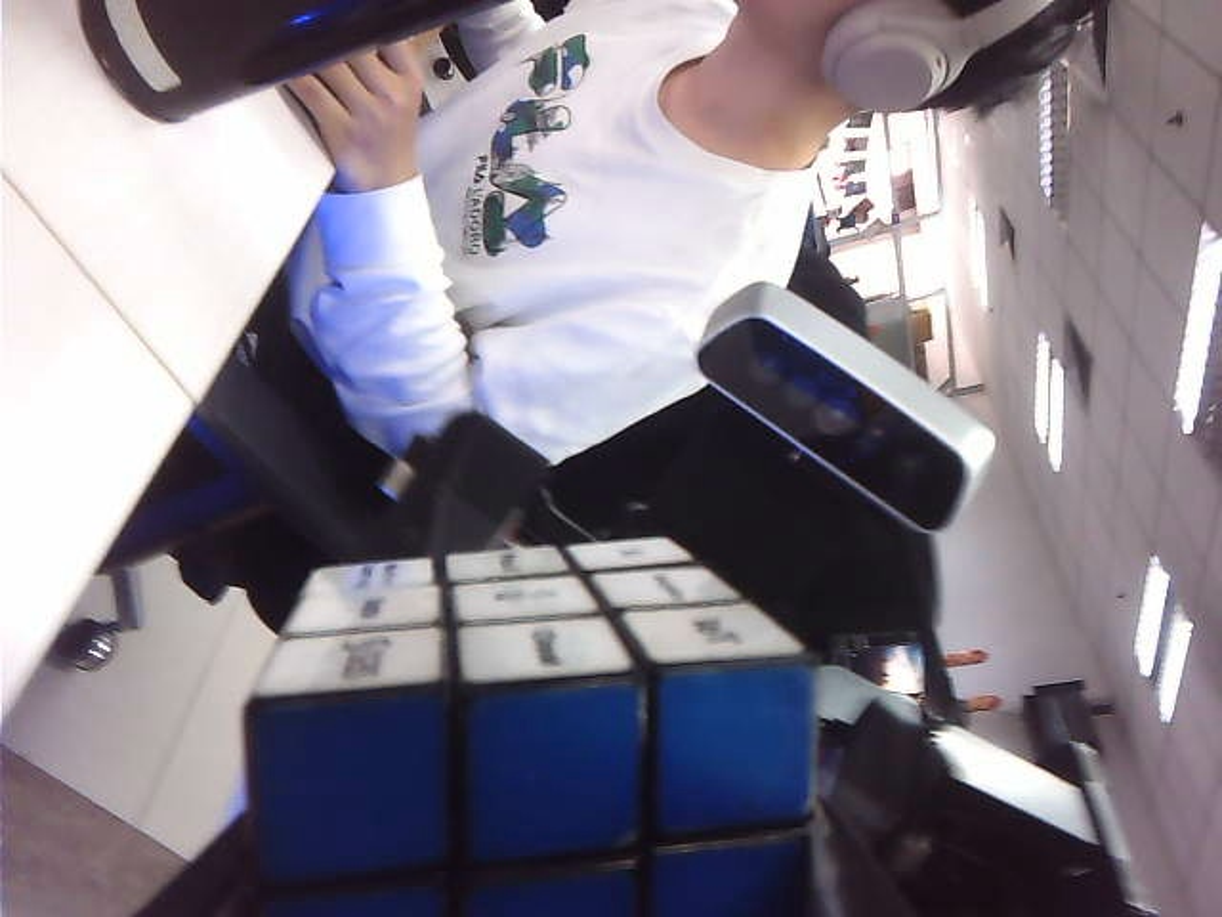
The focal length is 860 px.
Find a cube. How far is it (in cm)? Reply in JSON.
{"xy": [346, 711], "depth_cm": 8.3}
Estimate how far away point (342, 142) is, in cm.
57.6
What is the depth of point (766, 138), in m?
0.699
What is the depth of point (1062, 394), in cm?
445.0
